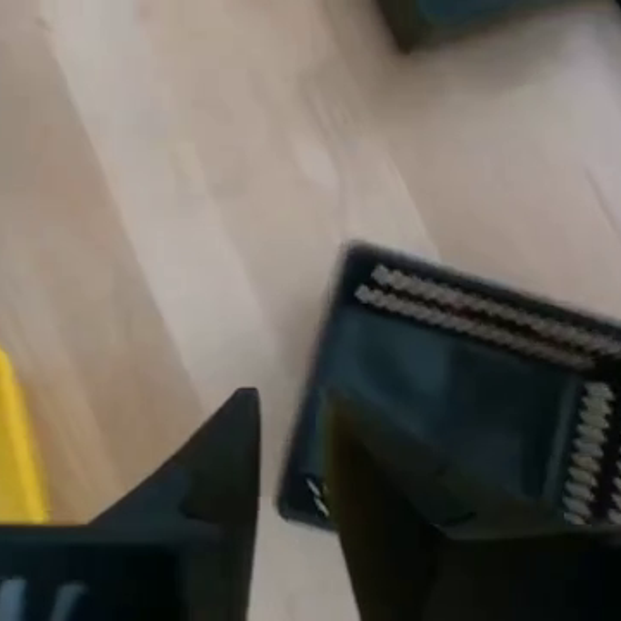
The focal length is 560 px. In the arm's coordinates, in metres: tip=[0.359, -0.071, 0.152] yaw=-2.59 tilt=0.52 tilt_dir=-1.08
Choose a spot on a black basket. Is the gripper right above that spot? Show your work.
Black basket: at (533, 387)
Where the gripper would land: (246, 405)
Gap right in the picture ≈ 0.142 m
Gap up in the picture ≈ 0.009 m
Picture right, in the arm's axes = (cos(yaw), sin(yaw)) = (cos(-2.59), sin(-2.59)) = (-0.852, -0.524)
Picture up, in the arm's axes = (-sin(yaw), cos(yaw)) = (0.524, -0.852)
Move = gap right × picture right + gap up × picture up = 0.142 × (-0.852, -0.524) + 0.009 × (0.524, -0.852) = (-0.116, -0.082) m
Goal = tip + move = (0.359, -0.071) + (-0.116, -0.082) = (0.243, -0.153) m
Distance to move = √((-0.116)² + (-0.082)²) = 0.142 m
Lined up (within 0.02 m)? 0.142 ≥ 0.02, so no
